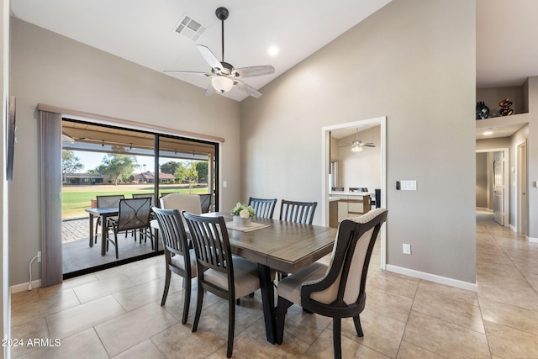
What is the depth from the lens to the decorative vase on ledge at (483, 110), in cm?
476.6
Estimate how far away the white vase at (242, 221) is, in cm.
240.4
